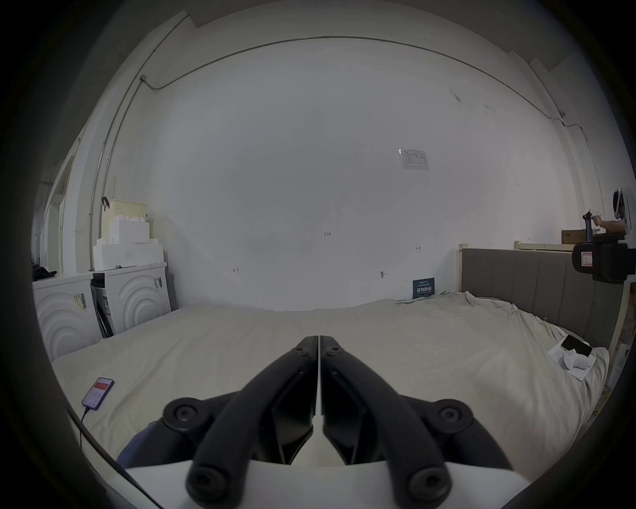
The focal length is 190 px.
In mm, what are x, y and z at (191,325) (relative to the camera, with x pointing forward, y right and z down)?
(810, -680, 375)

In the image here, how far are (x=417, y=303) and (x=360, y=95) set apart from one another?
1582mm

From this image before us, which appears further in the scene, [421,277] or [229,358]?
[421,277]

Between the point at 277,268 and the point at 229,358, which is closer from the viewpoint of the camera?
the point at 229,358

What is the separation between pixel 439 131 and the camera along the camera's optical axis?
1103 millimetres

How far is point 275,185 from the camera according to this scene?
1.182 metres

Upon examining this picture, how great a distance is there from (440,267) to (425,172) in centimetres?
69.5

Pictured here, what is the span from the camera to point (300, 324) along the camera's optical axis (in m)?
0.894

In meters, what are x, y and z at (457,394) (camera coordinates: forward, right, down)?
(0.294, 0.348, 0.348)

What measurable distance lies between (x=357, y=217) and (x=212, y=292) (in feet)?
3.802

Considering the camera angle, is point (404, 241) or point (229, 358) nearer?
point (229, 358)

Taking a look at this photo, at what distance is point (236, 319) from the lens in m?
0.950

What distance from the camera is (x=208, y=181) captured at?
1.199 meters

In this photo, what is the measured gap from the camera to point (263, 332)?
799 millimetres

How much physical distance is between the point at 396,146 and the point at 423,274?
92.9cm

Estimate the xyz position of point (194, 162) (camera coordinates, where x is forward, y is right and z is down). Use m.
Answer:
(1.194, -1.014, -0.754)

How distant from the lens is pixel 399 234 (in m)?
1.166

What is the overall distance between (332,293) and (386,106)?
1.489 meters

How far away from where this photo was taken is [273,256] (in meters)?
1.204

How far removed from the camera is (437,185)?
1135mm

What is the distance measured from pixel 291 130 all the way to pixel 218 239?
0.950 metres
